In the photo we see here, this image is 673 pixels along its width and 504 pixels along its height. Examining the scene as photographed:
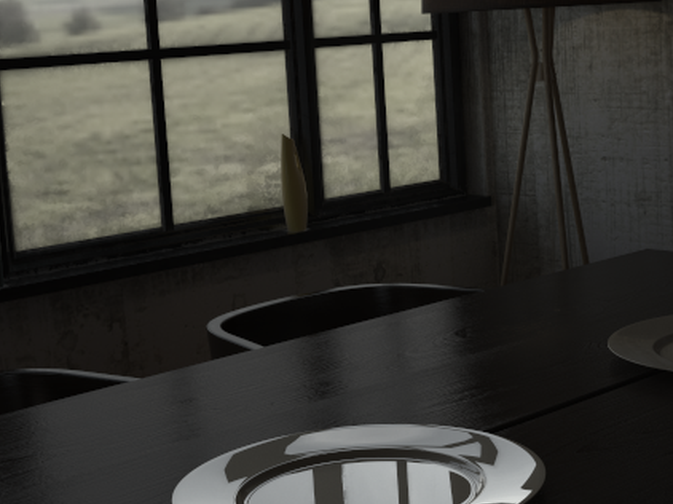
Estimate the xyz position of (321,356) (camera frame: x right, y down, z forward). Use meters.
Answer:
(-0.03, 0.21, 2.88)

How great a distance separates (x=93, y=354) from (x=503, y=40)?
6.22 ft

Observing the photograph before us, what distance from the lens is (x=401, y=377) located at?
2667 millimetres

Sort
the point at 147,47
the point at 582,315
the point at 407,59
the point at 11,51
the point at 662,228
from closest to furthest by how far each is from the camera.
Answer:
the point at 582,315
the point at 11,51
the point at 147,47
the point at 662,228
the point at 407,59

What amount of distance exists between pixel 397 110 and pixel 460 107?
0.28 m

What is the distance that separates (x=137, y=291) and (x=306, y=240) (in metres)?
0.61

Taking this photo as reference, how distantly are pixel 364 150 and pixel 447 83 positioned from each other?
17.9 inches

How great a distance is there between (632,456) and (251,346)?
45.3 inches

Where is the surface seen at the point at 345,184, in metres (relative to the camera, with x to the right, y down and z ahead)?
(0.03, -0.23, 4.86)

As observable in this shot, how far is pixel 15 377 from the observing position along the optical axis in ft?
9.81

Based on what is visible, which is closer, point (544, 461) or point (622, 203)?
point (544, 461)

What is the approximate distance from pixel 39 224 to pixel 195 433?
1.86 metres

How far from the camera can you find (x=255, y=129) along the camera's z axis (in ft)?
15.1

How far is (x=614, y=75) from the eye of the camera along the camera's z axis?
4691mm

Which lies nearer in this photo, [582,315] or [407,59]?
[582,315]

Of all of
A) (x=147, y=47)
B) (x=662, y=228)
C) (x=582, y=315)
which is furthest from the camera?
(x=662, y=228)

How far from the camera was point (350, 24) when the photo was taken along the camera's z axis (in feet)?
15.8

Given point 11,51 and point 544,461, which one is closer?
point 544,461

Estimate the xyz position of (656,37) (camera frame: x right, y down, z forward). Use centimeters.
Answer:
(104, -70, 454)

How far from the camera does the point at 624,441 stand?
7.16 ft

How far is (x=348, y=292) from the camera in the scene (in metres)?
3.63

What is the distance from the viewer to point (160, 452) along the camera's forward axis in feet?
7.60

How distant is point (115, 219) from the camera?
4277mm
